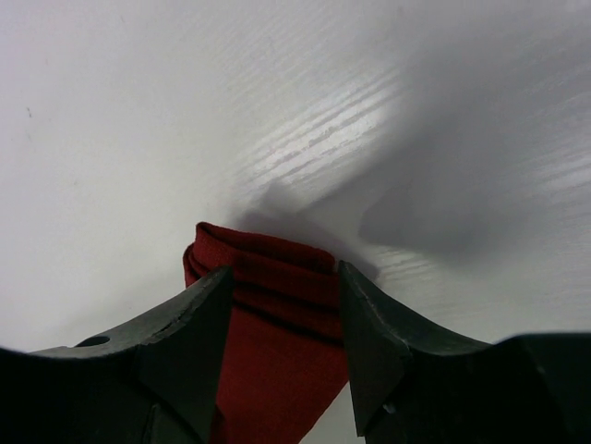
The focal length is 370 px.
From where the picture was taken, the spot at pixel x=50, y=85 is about 20.3 cm away.
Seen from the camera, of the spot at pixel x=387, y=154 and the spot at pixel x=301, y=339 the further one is the spot at pixel x=301, y=339.
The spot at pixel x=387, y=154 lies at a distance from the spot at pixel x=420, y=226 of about 3.2 cm.
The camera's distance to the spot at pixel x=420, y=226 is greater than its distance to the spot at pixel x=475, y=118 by 2.4 cm.
